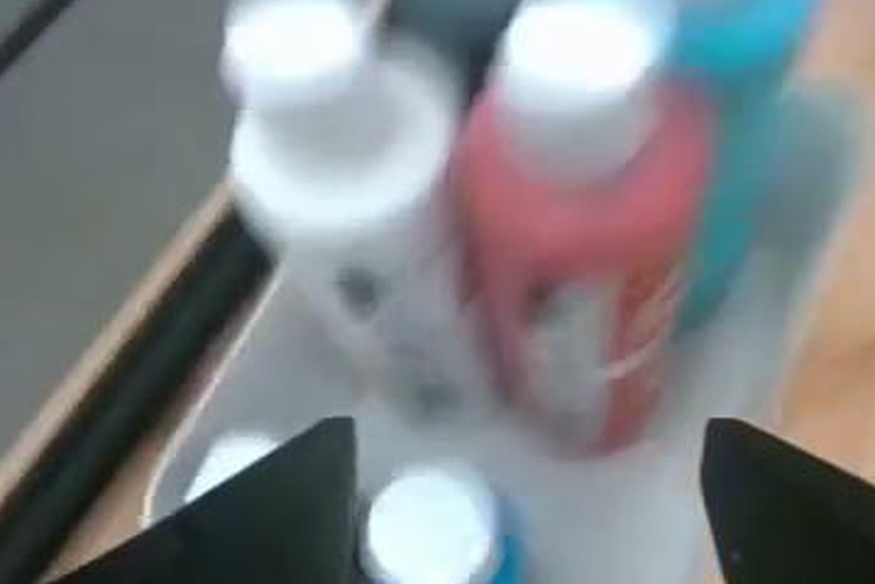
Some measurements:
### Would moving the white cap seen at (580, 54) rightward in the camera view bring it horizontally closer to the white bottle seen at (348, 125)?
no

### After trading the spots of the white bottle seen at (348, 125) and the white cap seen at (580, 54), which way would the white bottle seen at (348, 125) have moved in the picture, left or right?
right

